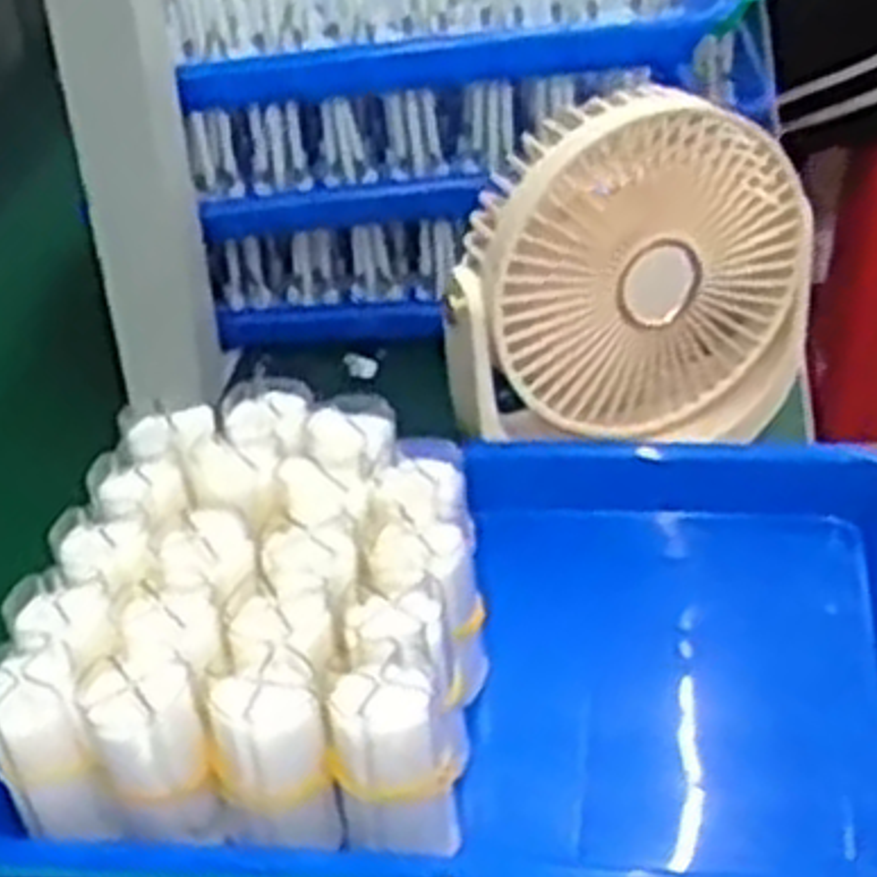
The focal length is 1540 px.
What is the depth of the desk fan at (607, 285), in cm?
65.8
